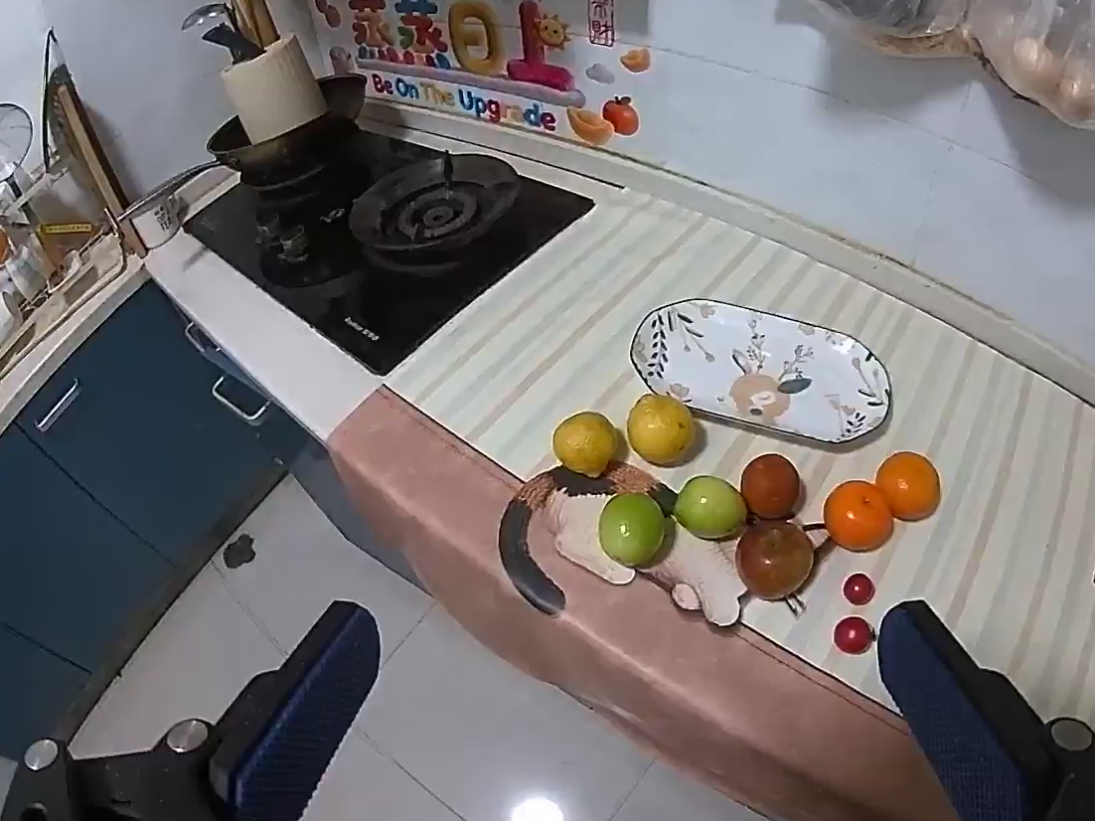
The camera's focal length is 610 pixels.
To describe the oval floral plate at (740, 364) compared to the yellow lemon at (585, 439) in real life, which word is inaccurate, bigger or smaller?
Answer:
smaller
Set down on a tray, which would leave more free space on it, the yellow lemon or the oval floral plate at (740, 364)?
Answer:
the yellow lemon
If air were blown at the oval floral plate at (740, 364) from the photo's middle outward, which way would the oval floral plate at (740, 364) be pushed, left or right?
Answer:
right
